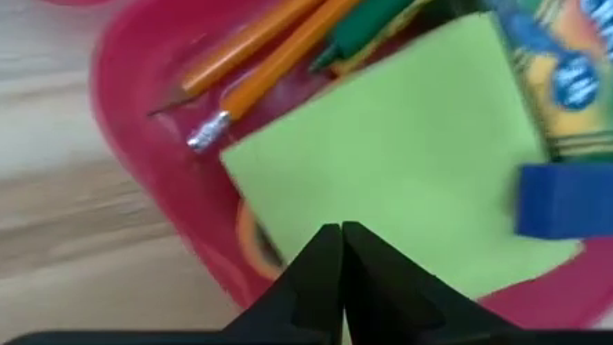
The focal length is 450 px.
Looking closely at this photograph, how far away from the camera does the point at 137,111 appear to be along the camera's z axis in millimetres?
138

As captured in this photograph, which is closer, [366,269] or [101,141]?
[366,269]

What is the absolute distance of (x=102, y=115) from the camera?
0.135 meters

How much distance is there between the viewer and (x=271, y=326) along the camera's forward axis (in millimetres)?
60

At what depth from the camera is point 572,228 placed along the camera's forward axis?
0.121 metres

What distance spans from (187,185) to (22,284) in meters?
0.058

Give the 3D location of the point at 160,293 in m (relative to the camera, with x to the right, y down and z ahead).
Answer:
(-0.047, 0.039, 0.143)

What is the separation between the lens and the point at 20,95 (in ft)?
0.431

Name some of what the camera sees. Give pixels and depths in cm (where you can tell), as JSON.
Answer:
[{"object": "green pen", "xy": [395, 7], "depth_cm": 13.4}, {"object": "open case", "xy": [152, 123], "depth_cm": 13.9}, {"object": "blue eraser", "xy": [598, 199]}]

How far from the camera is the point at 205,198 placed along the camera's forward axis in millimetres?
143

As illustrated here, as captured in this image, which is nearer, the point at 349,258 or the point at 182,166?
the point at 349,258

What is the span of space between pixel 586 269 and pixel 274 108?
135 millimetres

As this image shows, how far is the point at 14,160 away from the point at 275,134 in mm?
80

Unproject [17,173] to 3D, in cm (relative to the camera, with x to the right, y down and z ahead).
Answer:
(-8.8, 0.0, 13.2)

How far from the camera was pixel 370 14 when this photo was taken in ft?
0.443

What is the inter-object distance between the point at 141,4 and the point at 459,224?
0.114 m

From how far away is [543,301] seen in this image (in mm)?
171

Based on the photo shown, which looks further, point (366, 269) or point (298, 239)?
point (298, 239)
